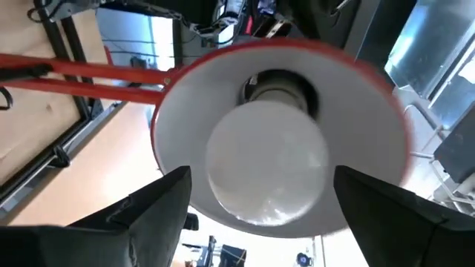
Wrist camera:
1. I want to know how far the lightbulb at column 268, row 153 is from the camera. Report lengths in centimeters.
About 10.8 centimeters from the camera.
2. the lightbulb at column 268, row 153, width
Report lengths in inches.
Maybe 2.2 inches.
